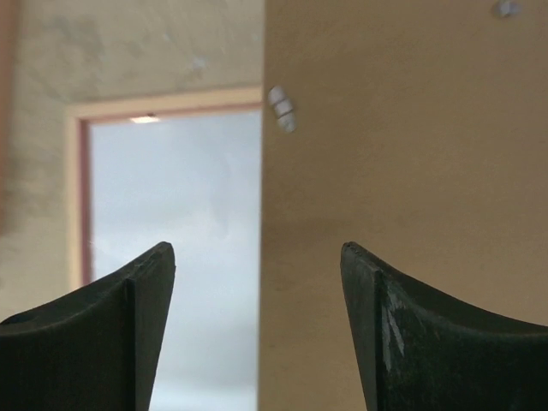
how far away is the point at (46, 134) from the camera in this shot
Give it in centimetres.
42.9

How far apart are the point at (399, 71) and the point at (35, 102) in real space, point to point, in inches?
16.6

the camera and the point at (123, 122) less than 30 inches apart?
yes

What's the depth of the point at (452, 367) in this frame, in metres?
0.065

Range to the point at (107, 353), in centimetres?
8.3

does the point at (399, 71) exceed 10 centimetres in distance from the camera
yes

